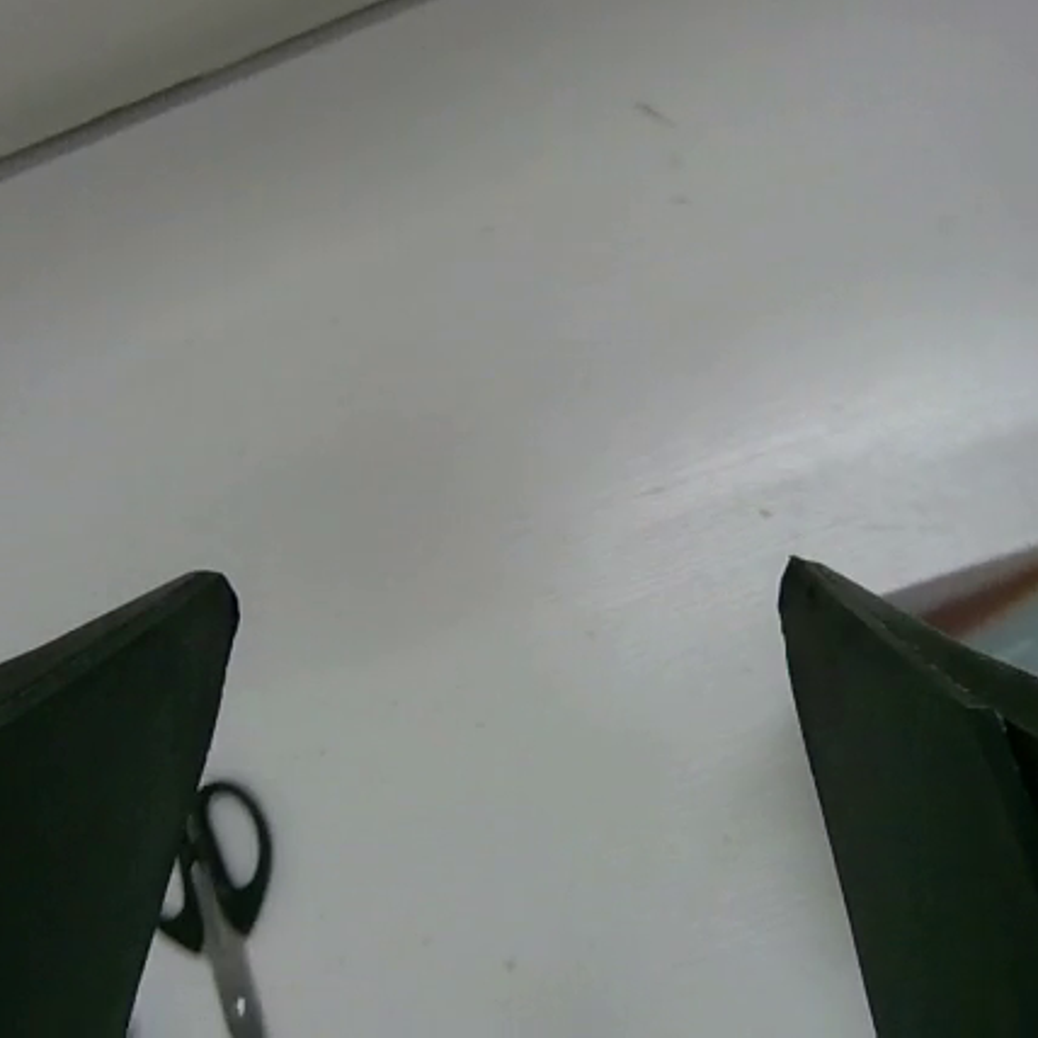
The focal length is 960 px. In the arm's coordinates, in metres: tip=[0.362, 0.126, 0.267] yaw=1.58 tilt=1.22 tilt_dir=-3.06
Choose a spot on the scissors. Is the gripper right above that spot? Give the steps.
Scissors: at (219, 915)
Where the gripper would land: (655, 713)
Offset right in the picture ≈ -0.180 m
Offset up in the picture ≈ -0.076 m
Picture right, in the arm's axes = (cos(yaw), sin(yaw)) = (cos(1.58), sin(1.58)) = (-0.009, 1.000)
Picture up, in the arm's axes = (-sin(yaw), cos(yaw)) = (-1.000, -0.009)
Move = offset right * picture right + offset up * picture up = -0.180 * (-0.009, 1.000) + (-0.076) * (-1.000, -0.009) = (0.078, -0.179) m
Goal = tip + move = (0.362, 0.126) + (0.078, -0.179) = (0.440, -0.053) m
Distance to move = sqrt(0.078^2 + (-0.179)^2) = 0.195 m
Lined up (within 0.02 m)? 0.195 >= 0.02, so no
